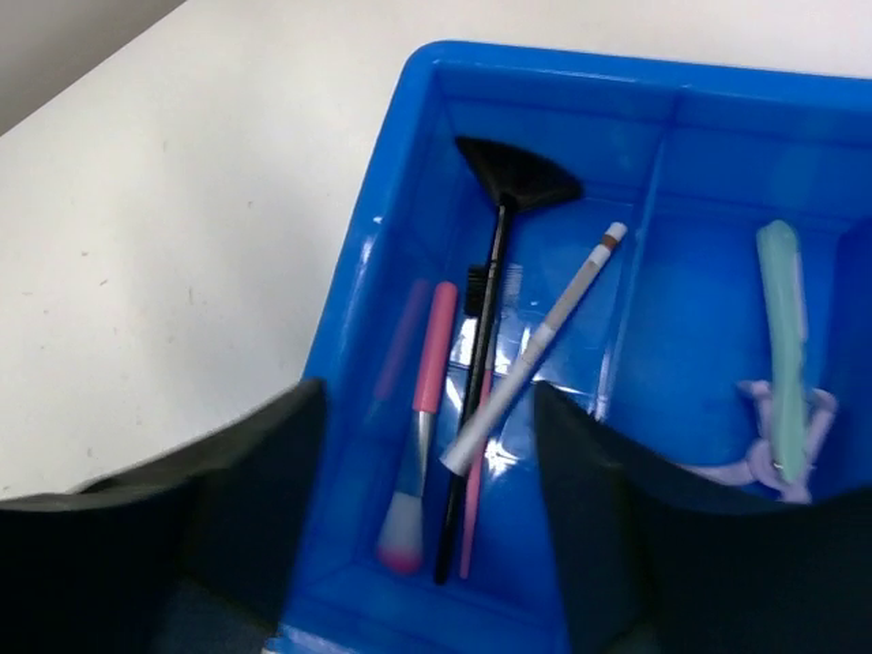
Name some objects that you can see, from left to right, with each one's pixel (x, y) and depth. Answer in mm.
1. pink makeup brush: [399, 542]; 214 mm
2. white pencil: [458, 458]; 205 mm
3. thin pink stick: [472, 497]; 216 mm
4. blue plastic bin: [695, 160]; 191 mm
5. purple plastic object: [759, 465]; 187 mm
6. light green plastic handle: [778, 252]; 209 mm

